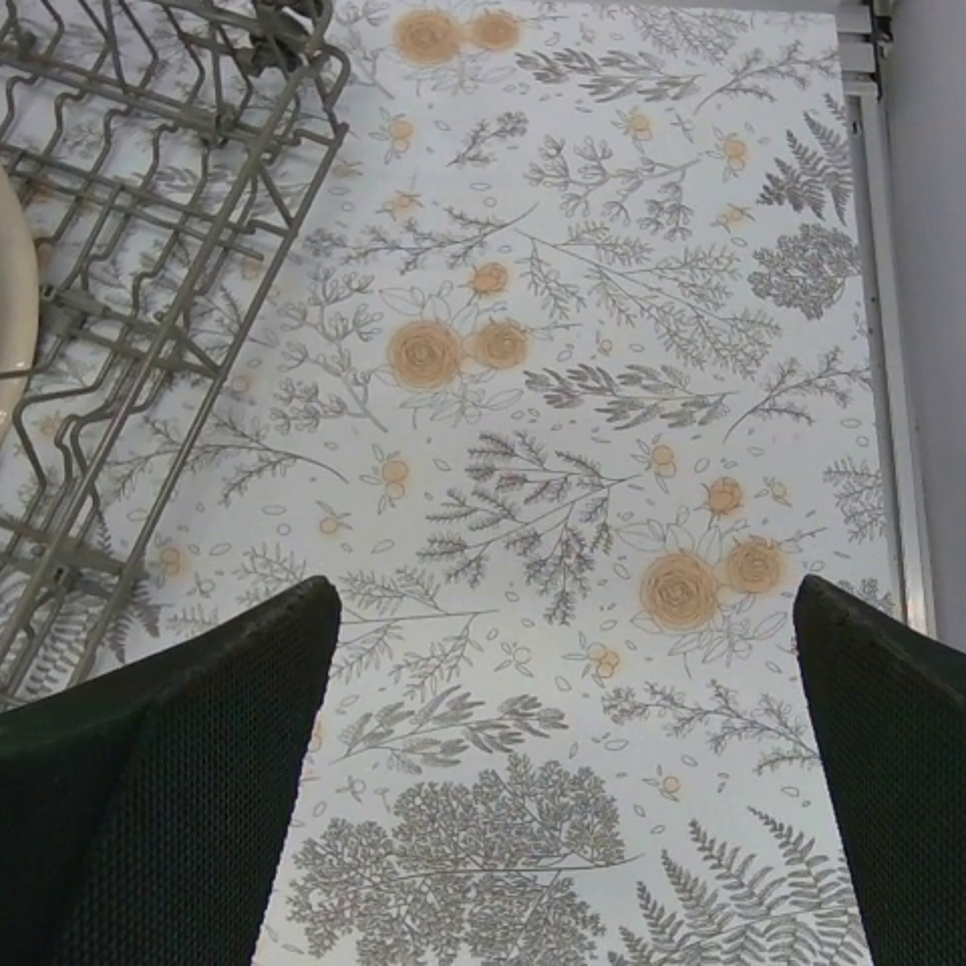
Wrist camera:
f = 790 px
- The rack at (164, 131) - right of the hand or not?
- no
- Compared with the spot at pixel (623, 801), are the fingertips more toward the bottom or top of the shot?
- top
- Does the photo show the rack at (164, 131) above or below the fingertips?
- above
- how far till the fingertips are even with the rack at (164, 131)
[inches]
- 13.9in
